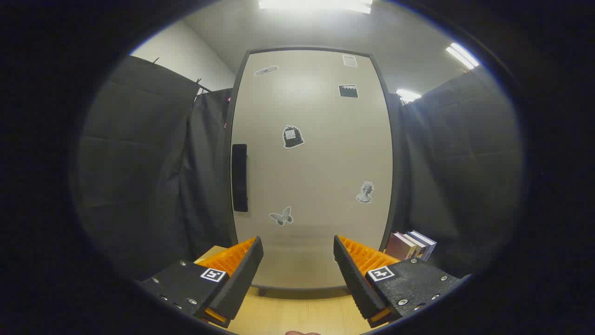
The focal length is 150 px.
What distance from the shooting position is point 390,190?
275 millimetres

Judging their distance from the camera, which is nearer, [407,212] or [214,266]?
[214,266]

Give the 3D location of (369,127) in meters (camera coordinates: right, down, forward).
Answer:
(0.134, -0.103, 0.266)

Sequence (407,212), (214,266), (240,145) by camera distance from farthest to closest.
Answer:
1. (407,212)
2. (240,145)
3. (214,266)

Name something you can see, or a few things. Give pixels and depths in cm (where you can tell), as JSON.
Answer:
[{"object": "wooden table", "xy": [297, 311]}, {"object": "tall beige cabinet", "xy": [316, 167], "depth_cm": 27.3}, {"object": "black vertical handle", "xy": [240, 177], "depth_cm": 25.8}]

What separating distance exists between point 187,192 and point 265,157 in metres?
0.983

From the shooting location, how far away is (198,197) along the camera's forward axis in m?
0.879

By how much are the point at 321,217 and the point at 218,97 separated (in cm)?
126.0

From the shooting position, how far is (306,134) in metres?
0.269

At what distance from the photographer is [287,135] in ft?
0.880

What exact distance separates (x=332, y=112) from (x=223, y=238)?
1080mm

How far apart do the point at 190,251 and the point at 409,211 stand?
156.7 cm

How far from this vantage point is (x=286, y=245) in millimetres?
284

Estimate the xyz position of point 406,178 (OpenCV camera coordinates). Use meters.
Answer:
(0.614, 0.032, 0.735)

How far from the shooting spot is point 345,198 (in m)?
0.278

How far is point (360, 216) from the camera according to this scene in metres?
0.280

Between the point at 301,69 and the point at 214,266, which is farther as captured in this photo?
the point at 301,69

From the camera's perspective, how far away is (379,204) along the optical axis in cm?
27.8
